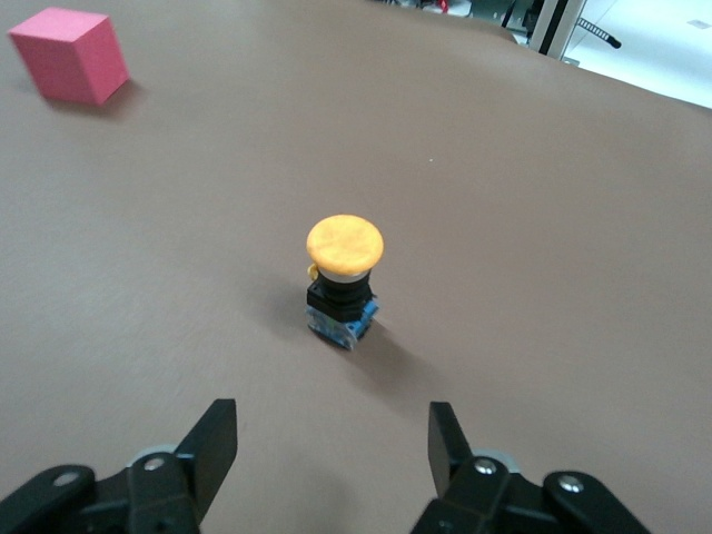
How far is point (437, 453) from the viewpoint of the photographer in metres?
0.138

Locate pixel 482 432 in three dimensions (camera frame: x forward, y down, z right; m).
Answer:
(0.235, 0.088, 0.067)

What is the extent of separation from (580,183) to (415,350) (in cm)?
23.7

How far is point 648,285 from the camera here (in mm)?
310

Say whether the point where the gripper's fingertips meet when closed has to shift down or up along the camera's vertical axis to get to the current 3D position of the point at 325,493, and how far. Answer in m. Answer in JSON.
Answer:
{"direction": "down", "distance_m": 0.046}

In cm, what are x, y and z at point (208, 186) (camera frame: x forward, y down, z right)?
(34.6, -6.9, -12.1)

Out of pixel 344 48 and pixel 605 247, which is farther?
pixel 344 48

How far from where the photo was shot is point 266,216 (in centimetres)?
32.8

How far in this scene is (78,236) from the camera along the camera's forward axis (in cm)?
30.4

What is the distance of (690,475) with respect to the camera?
227 mm

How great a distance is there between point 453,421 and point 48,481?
0.110 metres

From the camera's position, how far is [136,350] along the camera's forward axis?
251 millimetres

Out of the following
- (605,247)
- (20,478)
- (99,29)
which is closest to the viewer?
(20,478)

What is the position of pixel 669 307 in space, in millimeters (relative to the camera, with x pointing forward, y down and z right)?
(299, 25, 216)

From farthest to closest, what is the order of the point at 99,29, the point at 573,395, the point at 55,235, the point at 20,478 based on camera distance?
the point at 99,29, the point at 55,235, the point at 573,395, the point at 20,478

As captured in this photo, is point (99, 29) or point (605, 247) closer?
point (605, 247)

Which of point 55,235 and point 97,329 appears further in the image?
point 55,235

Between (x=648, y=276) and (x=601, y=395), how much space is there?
11.7 centimetres

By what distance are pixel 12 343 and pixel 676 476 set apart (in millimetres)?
377

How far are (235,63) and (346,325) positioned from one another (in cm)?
37.2

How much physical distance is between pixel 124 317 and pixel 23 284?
74 mm

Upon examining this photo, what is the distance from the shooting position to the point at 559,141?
420 mm

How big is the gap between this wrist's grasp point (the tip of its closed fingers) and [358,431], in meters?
0.071

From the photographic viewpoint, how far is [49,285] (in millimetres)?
276

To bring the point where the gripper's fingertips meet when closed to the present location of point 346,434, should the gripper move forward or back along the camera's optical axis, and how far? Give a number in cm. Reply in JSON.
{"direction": "forward", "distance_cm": 6.5}

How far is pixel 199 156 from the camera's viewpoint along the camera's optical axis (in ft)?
1.210

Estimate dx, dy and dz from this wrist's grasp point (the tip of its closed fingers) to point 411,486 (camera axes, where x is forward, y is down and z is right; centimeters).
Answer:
(5.0, 4.5, 3.6)
